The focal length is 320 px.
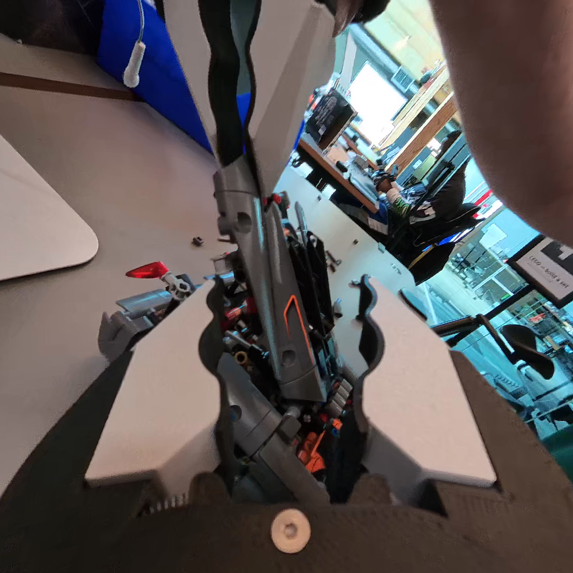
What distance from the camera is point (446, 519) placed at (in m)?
0.050

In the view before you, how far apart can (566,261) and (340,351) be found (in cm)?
104.9

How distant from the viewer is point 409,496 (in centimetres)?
6.1

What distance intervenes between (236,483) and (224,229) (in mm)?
114

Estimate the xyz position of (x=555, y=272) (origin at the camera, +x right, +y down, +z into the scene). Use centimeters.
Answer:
(85.1, -3.7, 99.3)

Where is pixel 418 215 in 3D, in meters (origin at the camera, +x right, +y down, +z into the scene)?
(0.809, -0.420, 1.963)

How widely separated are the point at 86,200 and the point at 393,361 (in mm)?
269

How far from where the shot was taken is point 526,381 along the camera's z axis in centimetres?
346.8

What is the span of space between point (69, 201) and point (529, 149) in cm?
34.2

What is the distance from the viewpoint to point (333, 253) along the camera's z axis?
54.3 cm

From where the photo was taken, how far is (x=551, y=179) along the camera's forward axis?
0.249m

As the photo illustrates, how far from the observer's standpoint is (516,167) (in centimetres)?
25.1

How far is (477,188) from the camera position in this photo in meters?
4.933

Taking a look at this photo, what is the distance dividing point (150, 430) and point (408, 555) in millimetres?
54

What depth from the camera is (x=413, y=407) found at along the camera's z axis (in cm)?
7.1

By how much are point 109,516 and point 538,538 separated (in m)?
0.072

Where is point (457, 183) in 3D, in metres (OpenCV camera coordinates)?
(1.050, -0.610, 1.974)

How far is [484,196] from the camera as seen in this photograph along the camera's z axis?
4.727 metres
